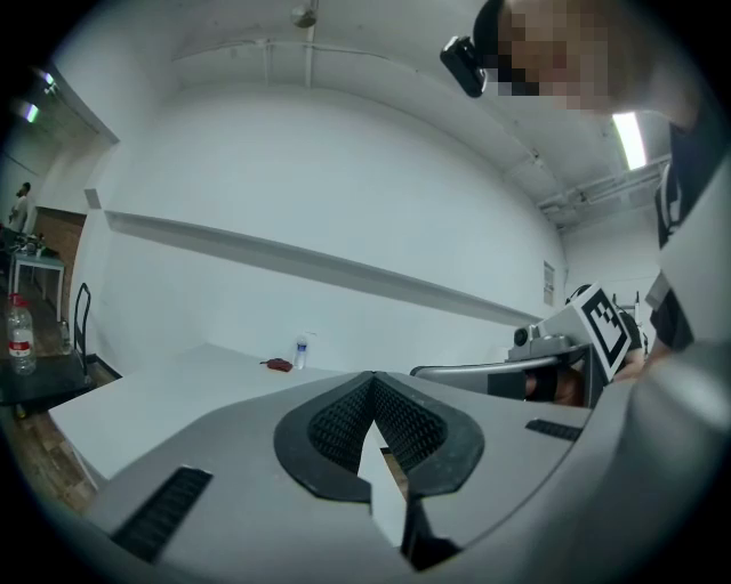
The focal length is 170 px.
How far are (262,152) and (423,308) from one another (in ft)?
4.497

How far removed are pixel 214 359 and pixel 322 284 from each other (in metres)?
0.693

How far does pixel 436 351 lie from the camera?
3.618 ft

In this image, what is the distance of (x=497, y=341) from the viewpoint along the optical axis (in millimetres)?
1255

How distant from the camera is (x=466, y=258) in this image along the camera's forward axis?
104.9cm

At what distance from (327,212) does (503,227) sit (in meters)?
1.395

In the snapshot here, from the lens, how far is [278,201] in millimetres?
773

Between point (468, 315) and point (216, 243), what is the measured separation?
68.08 inches

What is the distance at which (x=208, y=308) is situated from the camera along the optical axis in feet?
2.587

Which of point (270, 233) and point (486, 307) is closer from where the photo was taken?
point (270, 233)

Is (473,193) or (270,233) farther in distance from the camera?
(473,193)

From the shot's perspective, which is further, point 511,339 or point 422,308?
point 511,339

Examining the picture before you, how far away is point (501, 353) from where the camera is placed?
90.5cm

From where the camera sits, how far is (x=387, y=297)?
1.019 metres

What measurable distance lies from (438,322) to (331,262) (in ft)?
2.571

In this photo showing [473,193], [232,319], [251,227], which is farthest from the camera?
[473,193]

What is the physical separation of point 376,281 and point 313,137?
0.972 meters

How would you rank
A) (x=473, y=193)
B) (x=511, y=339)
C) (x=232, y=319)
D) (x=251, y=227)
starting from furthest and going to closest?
(x=511, y=339) → (x=473, y=193) → (x=232, y=319) → (x=251, y=227)

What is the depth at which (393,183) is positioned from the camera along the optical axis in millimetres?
929

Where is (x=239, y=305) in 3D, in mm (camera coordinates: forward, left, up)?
(838, 713, -82)

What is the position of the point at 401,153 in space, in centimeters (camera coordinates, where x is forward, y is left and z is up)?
(94.9, -22.9, 90.7)

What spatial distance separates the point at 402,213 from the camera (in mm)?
935

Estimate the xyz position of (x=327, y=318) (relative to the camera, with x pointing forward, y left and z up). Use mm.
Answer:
(950, 222, -160)
